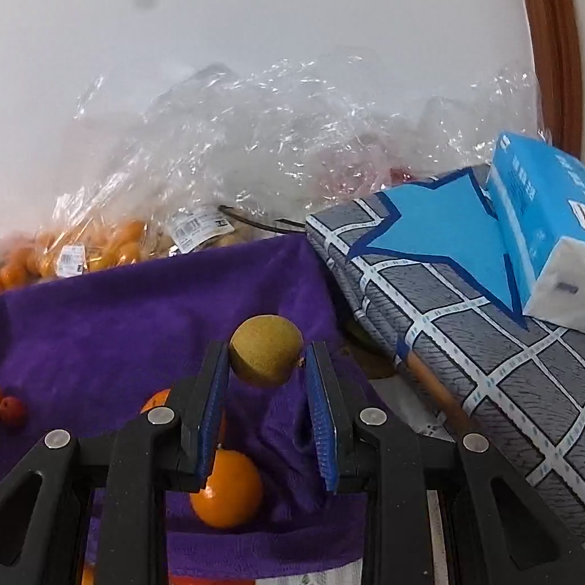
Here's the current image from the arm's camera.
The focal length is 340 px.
To line the yellow-brown round fruit at (266, 351) up horizontally with the blue tissue pack in the image, which way should it not slide, right or left?
Answer: Left
The blue tissue pack sits toward which compass direction, east or west, if this photo was taken with the camera level and looking south?
Answer: West
To have a horizontal scan of the image reach the yellow-brown round fruit at (266, 351) only after the small red fruit at (13, 411), should it begin at the right or left edge?
Answer: Left
Suppose you skip the small red fruit at (13, 411) except when it is farther from the camera than the blue tissue pack. Do you skip the small red fruit at (13, 411)?
Answer: No
